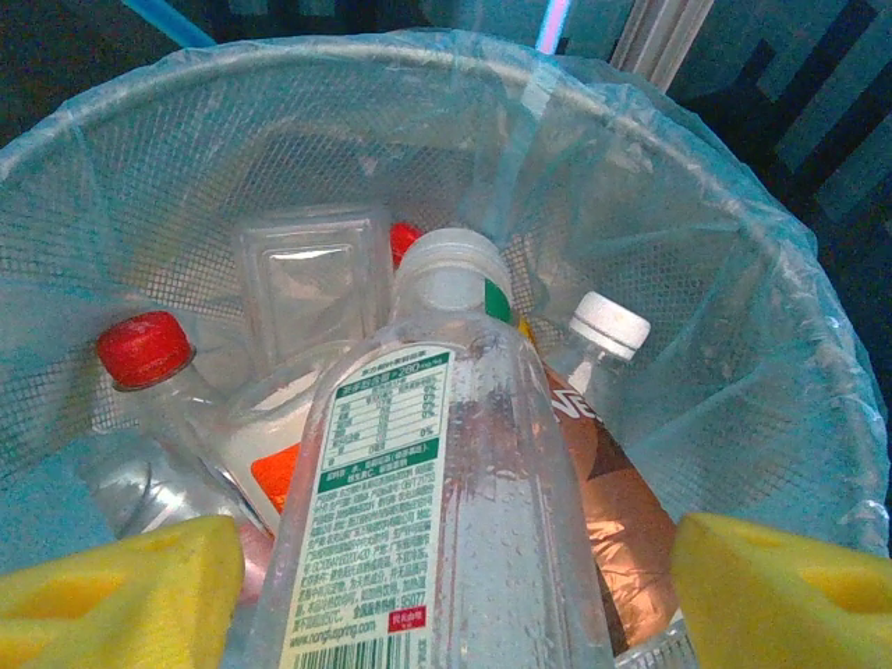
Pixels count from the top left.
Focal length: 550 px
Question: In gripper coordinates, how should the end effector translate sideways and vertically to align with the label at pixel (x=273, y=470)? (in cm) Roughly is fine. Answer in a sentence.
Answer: Go 5 cm to the left and 3 cm down.

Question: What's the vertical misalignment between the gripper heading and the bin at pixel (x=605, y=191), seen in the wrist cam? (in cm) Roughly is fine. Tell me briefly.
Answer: 3 cm up relative to the gripper axis.

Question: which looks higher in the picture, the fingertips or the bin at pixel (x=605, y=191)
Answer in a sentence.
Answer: In the picture, the bin at pixel (x=605, y=191) appears higher than the fingertips.

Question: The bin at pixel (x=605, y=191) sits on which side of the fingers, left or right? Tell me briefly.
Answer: Confirmed: right.

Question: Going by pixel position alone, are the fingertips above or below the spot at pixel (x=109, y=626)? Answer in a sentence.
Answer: The fingertips appear above the spot at pixel (x=109, y=626) in the photo.

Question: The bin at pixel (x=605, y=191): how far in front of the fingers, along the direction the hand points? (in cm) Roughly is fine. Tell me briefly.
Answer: About 17 cm.

